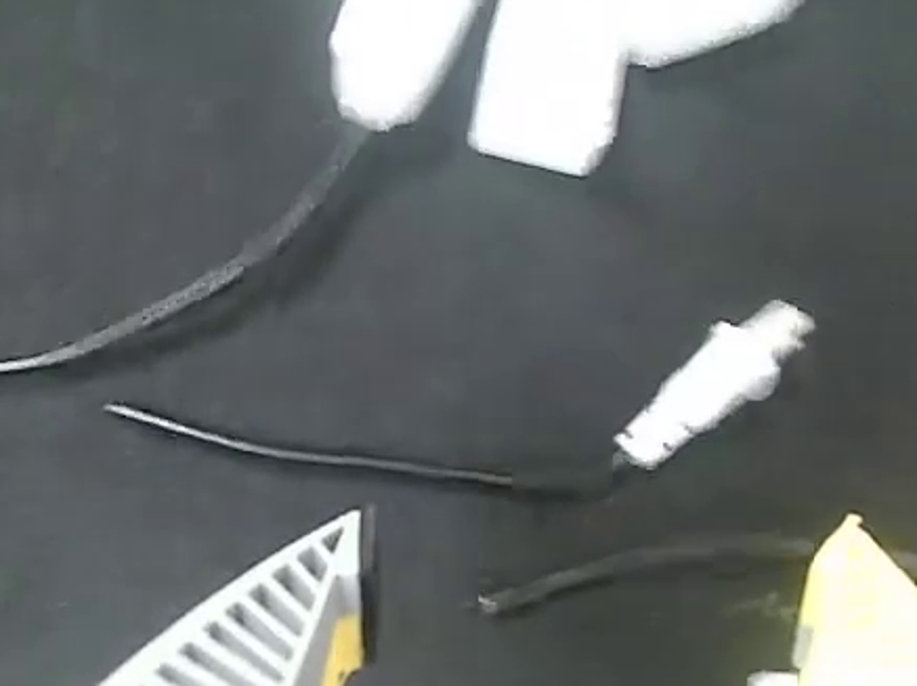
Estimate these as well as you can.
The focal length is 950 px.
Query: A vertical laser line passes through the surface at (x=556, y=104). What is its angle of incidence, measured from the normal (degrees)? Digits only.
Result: 31
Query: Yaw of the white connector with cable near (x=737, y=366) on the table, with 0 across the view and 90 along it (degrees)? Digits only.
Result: 44
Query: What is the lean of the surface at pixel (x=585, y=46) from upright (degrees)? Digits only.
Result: 67
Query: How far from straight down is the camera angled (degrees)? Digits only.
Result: 18
